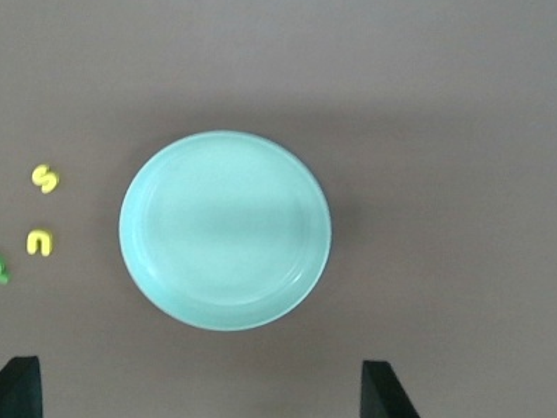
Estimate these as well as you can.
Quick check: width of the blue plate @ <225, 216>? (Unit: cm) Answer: 20 centimetres.
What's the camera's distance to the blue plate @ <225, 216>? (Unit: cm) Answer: 53 centimetres.
